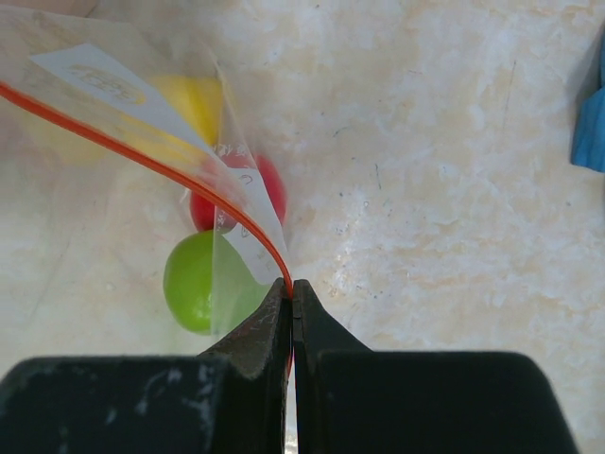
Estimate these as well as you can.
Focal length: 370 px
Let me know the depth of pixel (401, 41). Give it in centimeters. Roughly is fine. 33 centimeters
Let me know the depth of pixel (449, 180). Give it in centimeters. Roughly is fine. 36 centimeters
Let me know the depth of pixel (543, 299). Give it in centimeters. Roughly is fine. 39 centimeters
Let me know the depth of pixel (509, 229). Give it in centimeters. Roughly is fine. 37 centimeters
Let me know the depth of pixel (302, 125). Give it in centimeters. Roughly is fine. 34 centimeters
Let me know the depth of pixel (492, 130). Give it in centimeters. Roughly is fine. 35 centimeters
